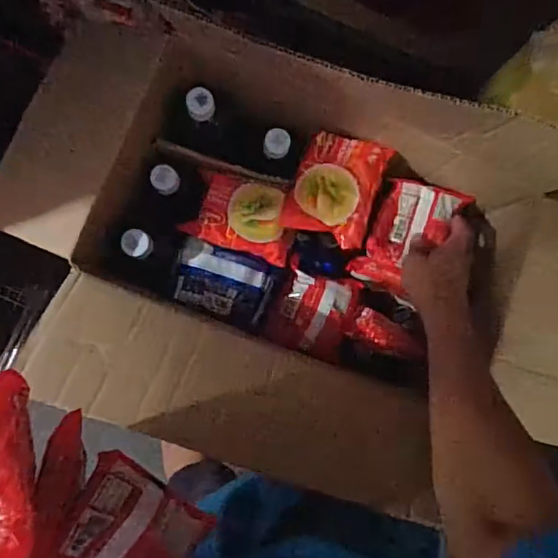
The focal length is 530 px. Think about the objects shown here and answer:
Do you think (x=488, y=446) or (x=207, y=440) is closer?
(x=488, y=446)

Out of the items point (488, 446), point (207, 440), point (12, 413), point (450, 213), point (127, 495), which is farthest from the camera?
point (450, 213)

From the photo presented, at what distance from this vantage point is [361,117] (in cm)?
60.1

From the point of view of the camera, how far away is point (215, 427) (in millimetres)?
471

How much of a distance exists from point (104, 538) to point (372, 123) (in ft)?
1.592

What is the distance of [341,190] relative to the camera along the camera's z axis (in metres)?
0.614

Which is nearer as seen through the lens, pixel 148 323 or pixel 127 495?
pixel 127 495

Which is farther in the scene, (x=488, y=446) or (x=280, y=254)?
(x=280, y=254)

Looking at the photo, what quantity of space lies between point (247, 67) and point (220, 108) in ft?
0.214

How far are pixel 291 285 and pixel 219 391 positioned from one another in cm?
20.8

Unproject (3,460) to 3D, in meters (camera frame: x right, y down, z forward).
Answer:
(-0.156, 0.103, 0.298)

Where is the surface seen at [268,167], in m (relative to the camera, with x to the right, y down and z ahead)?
(-0.014, -0.142, 0.673)

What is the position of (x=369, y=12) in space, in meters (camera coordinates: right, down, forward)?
(0.097, -0.285, 0.564)

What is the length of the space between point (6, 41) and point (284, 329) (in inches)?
26.72

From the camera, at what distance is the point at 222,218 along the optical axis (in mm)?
609

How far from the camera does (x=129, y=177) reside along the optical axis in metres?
0.592

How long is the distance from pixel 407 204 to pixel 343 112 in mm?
134

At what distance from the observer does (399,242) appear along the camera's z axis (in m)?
0.639

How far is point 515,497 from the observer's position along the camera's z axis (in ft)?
1.220

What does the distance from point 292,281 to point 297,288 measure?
0.040 feet

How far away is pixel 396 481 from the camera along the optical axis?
531mm

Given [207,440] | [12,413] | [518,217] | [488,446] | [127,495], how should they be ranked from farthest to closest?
[518,217], [207,440], [488,446], [127,495], [12,413]

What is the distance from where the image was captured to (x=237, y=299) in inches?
23.90
